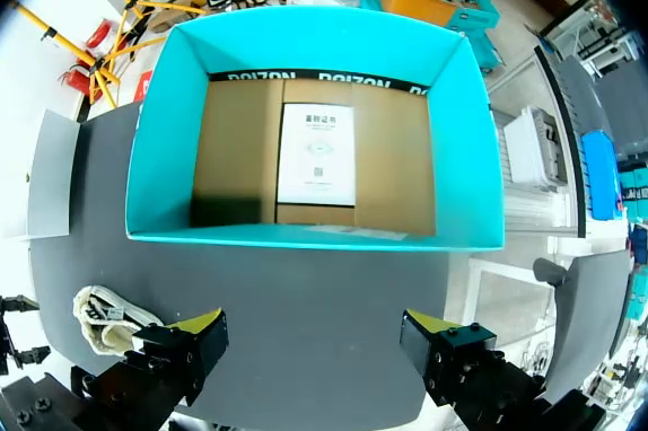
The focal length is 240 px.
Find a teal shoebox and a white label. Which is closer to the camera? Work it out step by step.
Teal shoebox: pixel (313, 42), depth ≈ 25.2 cm
White label: pixel (316, 175), depth ≈ 34.4 cm
Comparison: 25.2 < 34.4
Closer to the camera: teal shoebox
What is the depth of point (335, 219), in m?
0.34
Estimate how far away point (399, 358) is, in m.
0.35
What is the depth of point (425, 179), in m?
0.34
